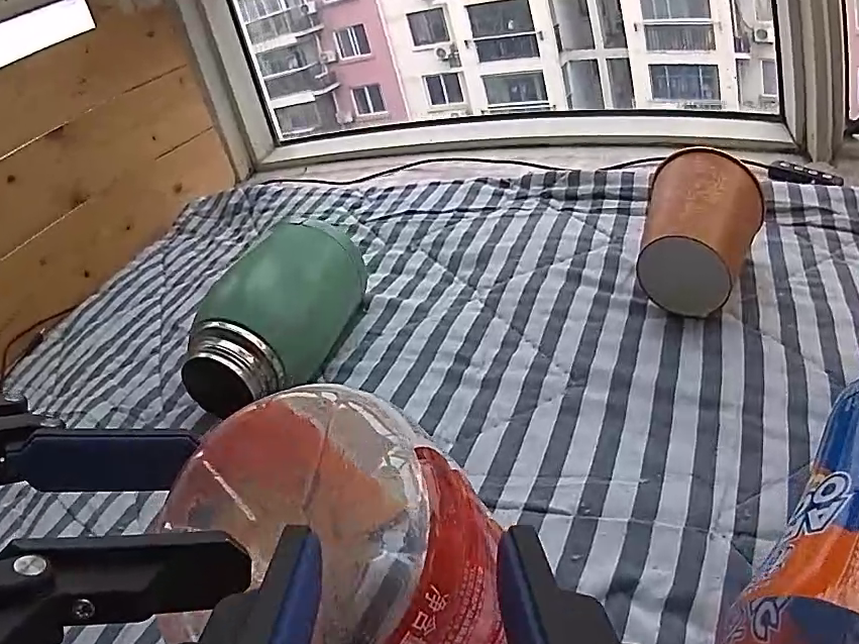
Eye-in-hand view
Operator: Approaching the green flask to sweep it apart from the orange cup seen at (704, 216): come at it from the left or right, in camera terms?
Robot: Right.
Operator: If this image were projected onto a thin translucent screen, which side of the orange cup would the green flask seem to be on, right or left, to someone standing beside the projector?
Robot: Left.
